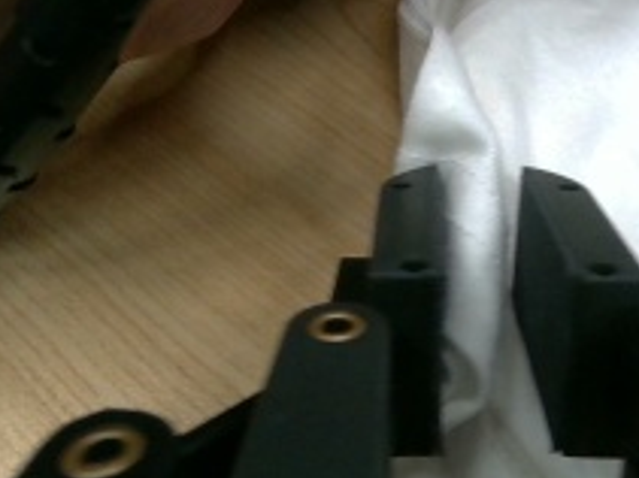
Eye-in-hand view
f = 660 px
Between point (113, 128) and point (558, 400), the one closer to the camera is point (558, 400).
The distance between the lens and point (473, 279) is 8 cm.
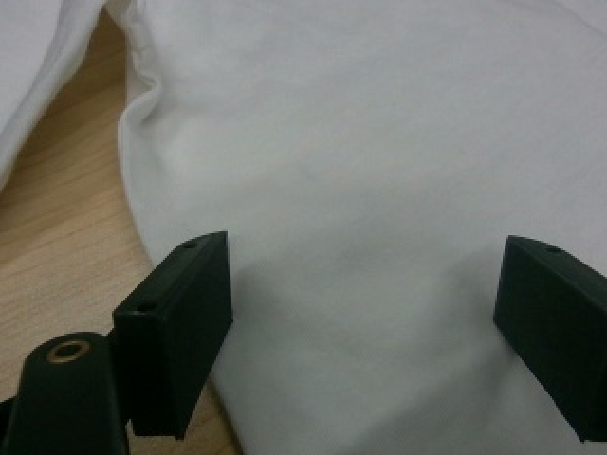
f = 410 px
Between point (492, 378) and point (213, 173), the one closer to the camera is point (492, 378).
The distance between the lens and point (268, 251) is 11 cm.
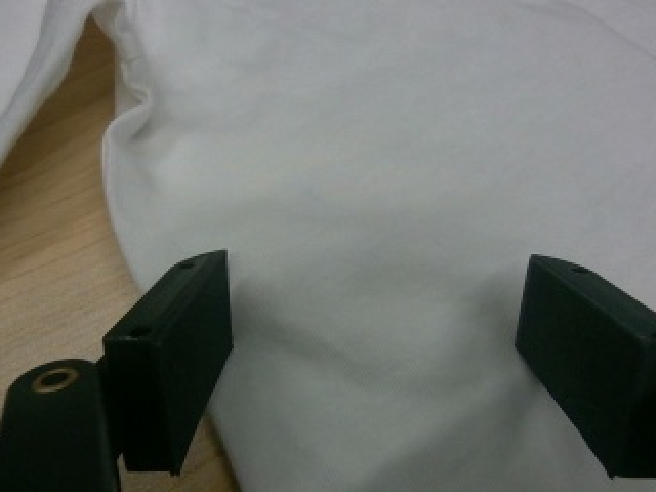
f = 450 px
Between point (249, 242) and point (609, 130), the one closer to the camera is point (249, 242).
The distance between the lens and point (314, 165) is 13 cm.
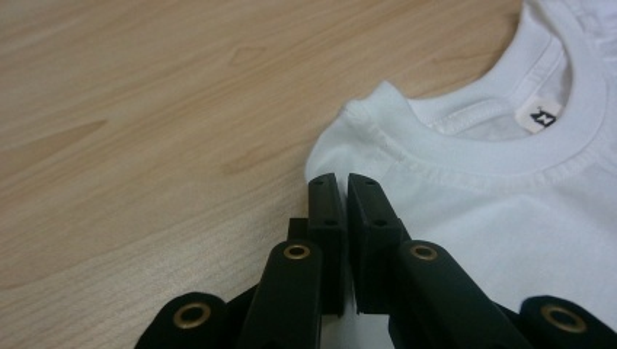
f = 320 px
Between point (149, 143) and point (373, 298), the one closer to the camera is point (373, 298).
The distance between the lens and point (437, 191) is 11 cm.
